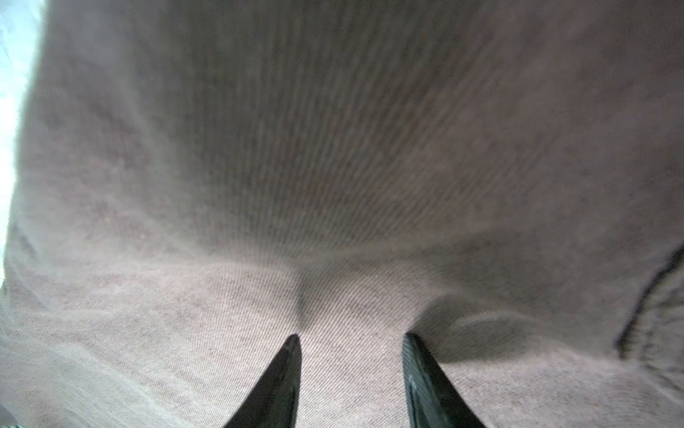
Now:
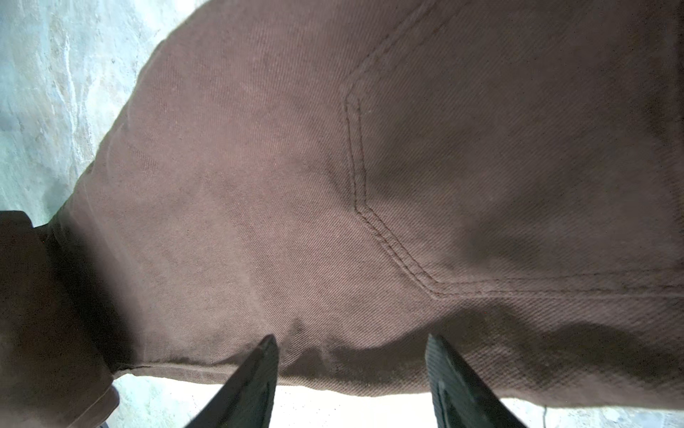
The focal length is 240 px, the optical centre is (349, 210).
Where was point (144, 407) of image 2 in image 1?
out of view
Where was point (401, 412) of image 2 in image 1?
out of view
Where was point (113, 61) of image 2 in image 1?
out of view
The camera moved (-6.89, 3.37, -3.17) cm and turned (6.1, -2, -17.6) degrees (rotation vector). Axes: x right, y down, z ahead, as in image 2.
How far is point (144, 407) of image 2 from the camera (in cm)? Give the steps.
Same point in image 1: out of view, so can't triangulate
Depth by eye ≈ 39.2 cm
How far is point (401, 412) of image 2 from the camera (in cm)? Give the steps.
Same point in image 1: out of view, so can't triangulate
Depth by eye ≈ 17.0 cm
